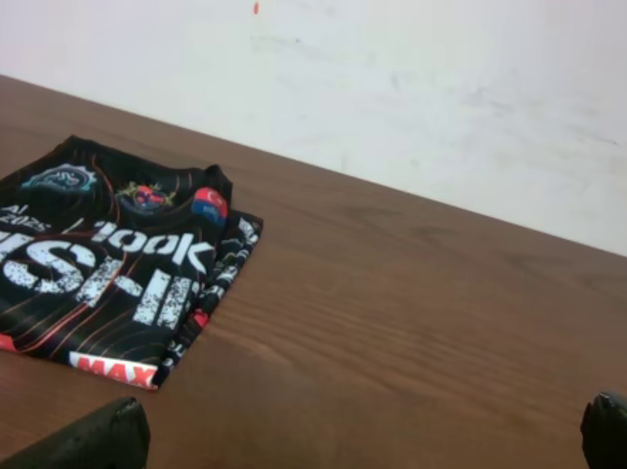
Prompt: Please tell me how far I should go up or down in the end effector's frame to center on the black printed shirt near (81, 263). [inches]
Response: Down by 2.5 in.

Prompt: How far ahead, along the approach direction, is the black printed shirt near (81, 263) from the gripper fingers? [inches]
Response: 7.7 in.

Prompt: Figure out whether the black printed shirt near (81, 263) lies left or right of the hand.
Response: Left.

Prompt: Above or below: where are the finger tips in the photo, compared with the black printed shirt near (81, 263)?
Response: Below.

